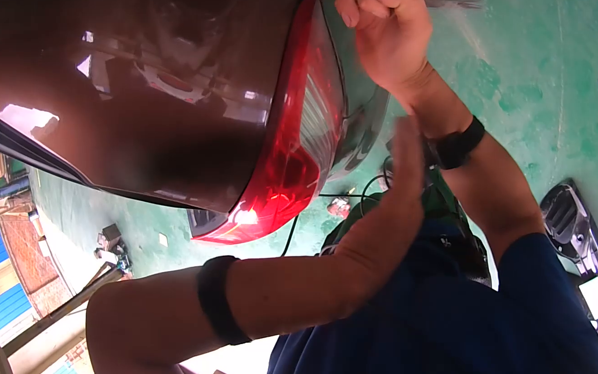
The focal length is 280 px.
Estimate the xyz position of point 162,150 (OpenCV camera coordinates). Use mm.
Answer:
(-113, -28, 206)

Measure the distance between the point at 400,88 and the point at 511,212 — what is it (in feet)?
0.605

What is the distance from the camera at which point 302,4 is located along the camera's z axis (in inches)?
9.12

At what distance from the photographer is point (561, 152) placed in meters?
0.906

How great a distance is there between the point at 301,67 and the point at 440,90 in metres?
0.142

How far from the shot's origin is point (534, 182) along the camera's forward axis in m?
0.995

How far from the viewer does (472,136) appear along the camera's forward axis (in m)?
0.242

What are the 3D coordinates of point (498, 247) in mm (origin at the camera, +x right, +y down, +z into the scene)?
(227, 72, 254)

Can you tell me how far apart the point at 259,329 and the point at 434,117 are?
0.251 m

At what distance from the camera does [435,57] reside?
1.059 metres

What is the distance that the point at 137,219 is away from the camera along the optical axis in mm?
2161

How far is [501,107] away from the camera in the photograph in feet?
3.253

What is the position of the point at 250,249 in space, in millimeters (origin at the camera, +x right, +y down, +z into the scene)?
(-303, 384, 1668)

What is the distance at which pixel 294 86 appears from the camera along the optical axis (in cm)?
26.9

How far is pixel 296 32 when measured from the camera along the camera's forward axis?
0.242m

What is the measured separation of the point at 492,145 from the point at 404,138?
11.6 cm
